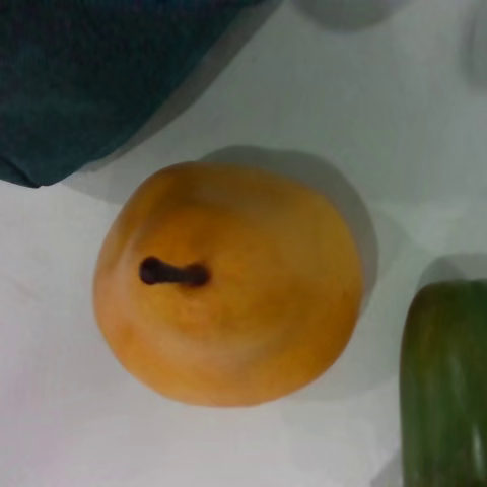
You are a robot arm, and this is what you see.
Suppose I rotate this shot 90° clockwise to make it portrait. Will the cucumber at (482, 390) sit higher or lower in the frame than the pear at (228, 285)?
lower
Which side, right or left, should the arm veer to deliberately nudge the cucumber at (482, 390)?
right
